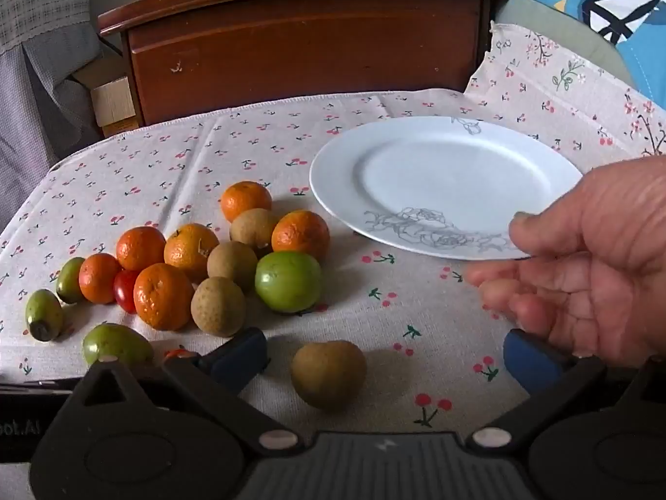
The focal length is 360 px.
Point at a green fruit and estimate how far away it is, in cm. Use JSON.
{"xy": [287, 281], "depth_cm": 15.2}
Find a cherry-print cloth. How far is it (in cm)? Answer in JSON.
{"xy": [423, 329], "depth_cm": 15.9}
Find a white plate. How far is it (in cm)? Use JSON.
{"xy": [436, 186], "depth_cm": 24.7}
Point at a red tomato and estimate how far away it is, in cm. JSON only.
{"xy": [125, 279], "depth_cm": 15.8}
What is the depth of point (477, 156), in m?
0.28
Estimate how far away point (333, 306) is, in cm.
16.9
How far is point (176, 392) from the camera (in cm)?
7.0
